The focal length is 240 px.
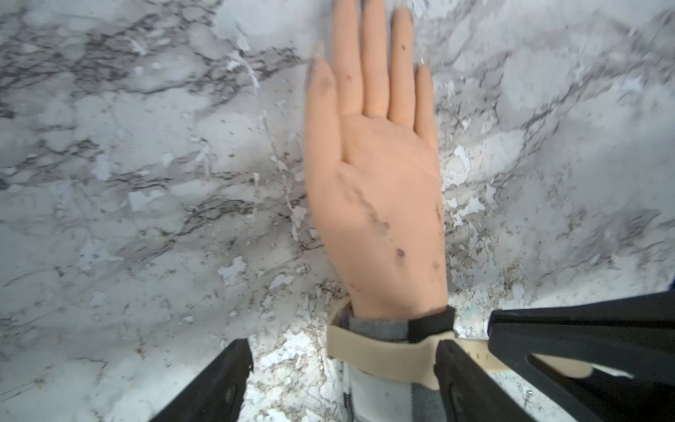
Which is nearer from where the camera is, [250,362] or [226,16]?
[250,362]

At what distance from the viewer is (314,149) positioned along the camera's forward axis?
11.5 cm

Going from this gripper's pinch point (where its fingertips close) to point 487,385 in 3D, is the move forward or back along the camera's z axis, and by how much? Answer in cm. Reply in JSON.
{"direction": "back", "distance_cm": 2.9}

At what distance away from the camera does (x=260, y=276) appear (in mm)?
140

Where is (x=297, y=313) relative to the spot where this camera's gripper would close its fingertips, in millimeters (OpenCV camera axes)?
(-26, 6, 48)

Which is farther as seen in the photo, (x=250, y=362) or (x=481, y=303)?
(x=481, y=303)

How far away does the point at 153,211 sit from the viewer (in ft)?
0.431

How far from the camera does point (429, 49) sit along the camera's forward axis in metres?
0.165

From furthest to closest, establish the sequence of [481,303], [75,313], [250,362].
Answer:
[481,303]
[75,313]
[250,362]

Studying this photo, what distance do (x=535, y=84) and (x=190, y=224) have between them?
0.849ft

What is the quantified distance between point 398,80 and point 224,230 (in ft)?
0.434

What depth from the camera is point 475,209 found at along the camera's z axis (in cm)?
16.9

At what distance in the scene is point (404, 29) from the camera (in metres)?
0.145

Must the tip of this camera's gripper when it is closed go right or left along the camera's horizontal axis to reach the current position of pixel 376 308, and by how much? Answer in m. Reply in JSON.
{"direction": "right", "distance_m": 0.018}

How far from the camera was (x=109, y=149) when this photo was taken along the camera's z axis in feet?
0.421

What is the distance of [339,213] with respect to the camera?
11.2 centimetres

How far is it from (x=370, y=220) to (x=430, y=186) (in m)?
0.043

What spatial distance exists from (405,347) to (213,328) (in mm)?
106

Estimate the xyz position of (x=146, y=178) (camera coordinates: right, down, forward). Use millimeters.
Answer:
(-108, -19, 131)

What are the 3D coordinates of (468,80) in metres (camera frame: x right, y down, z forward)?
(0.093, -0.091, 0.170)

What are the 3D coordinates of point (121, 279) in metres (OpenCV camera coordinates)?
(-0.119, 0.033, 0.128)

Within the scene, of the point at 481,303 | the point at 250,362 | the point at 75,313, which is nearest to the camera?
the point at 250,362

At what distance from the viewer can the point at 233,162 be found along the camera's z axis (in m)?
0.139

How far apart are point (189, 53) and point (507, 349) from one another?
219 mm

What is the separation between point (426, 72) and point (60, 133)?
0.687ft

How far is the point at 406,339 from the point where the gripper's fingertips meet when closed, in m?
0.033
